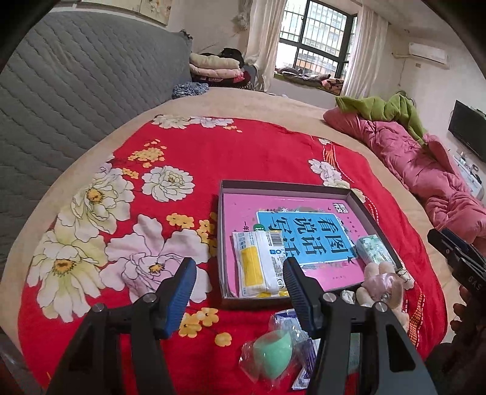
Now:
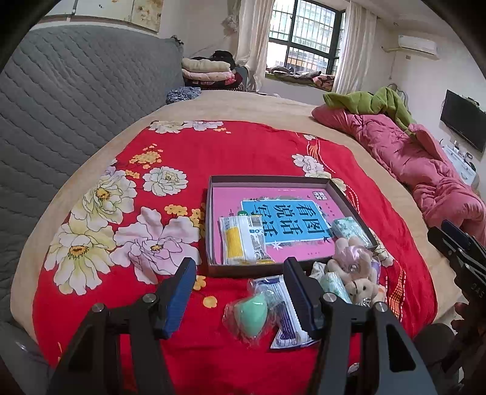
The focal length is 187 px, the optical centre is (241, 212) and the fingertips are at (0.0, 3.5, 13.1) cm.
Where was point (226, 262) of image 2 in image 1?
[242, 291]
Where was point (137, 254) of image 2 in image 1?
[132, 276]
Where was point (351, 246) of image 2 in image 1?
[384, 274]
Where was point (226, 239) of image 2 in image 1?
[242, 261]
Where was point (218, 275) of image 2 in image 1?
[233, 307]
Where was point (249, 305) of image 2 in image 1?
[270, 344]
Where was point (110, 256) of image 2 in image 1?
[101, 275]
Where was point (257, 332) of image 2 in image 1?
[279, 373]
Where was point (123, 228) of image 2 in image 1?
[116, 240]
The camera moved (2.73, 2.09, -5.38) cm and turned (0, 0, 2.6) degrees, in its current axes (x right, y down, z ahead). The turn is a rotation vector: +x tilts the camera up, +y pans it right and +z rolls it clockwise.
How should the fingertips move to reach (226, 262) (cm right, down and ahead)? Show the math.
Match in image 1: (242, 291)
Lens distortion: too large to triangulate
Estimated depth ≈ 25.4 cm
Right of the camera = (x - centre x) × depth / focal length = (226 - 241) × 25.4 / 187 = -2.0 cm
Down from the camera = (y - centre y) × depth / focal length = (262 - 212) × 25.4 / 187 = 6.8 cm
From the fingertips = (right, down, depth) - fingertips = (-2.0, 6.8, 25.4) - (0.0, 3.5, 13.1) = (-2.0, 3.3, 12.3) cm
Between the fingers? no
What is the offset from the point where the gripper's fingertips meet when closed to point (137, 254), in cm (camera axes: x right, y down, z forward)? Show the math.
Match in image 1: (132, 276)
Lens distortion: too large to triangulate
Estimated depth ≈ 24.2 cm
Right of the camera ≈ -15.4 cm
Down from the camera ≈ 6.2 cm
From the fingertips = (right, down, depth) - fingertips = (-15.4, 6.2, 24.2) - (0.0, 3.5, 13.1) = (-15.4, 2.7, 11.1) cm
Between the fingers? no
